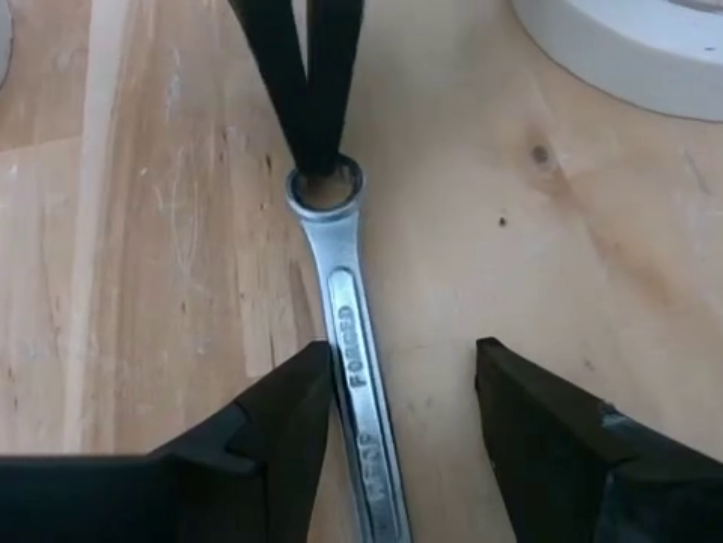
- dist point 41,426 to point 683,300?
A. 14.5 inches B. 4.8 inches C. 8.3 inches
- B
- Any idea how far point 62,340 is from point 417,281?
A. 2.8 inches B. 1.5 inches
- A
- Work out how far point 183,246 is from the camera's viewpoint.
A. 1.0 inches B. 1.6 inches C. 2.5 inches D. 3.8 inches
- D
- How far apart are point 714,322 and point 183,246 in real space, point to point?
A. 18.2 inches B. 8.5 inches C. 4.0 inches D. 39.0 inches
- C
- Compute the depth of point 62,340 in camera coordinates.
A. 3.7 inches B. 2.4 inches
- A
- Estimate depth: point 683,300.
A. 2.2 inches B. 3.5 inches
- B
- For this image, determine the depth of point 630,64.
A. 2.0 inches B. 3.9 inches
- B
